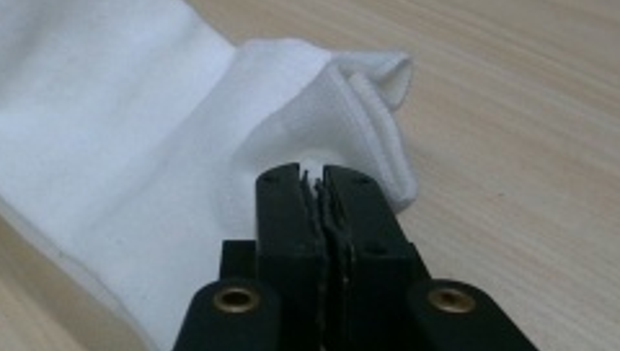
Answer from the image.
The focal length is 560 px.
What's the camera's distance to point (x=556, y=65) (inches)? around 7.8 inches
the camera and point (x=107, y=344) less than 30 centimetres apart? yep
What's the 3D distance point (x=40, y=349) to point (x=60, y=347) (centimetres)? around 0.6 centimetres
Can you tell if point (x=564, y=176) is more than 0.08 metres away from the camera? yep
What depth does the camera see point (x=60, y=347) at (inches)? around 5.7 inches
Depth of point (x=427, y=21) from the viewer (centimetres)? around 21.3 centimetres
